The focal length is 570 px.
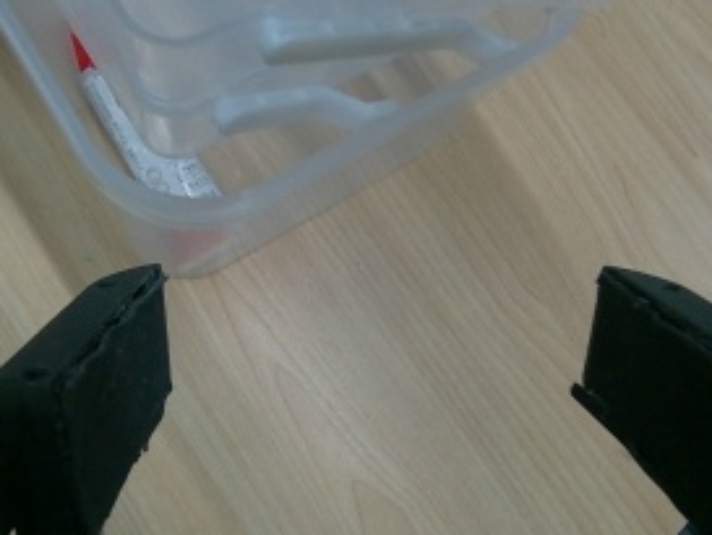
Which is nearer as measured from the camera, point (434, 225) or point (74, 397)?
point (74, 397)

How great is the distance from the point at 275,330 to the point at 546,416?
138 mm

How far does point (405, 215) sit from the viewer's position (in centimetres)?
28.1

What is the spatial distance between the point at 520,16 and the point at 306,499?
0.947 feet

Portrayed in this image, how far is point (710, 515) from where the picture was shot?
7.4cm

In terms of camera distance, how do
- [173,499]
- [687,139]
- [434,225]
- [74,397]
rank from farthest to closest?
[687,139], [434,225], [173,499], [74,397]

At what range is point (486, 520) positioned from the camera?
256 mm

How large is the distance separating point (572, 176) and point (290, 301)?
175 millimetres

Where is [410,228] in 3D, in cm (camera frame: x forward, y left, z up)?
(28.1, -2.6, 1.9)

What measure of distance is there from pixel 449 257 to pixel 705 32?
0.831ft

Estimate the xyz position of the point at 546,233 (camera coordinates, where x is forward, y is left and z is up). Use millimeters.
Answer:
(304, -100, 18)

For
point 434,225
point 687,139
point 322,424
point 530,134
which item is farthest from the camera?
point 687,139

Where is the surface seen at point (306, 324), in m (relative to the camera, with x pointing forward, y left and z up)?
(0.253, 0.022, -0.026)

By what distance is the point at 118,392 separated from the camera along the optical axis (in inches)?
3.03

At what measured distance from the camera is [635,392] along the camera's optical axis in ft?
0.29

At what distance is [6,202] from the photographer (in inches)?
8.89

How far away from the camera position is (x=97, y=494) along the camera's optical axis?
7.1 cm

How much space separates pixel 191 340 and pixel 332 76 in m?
0.15

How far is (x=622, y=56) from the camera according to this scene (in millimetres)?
352

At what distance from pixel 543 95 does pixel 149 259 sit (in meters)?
0.23

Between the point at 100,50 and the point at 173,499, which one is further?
the point at 100,50

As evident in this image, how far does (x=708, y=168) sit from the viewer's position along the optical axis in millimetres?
350

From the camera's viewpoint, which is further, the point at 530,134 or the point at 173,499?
the point at 530,134
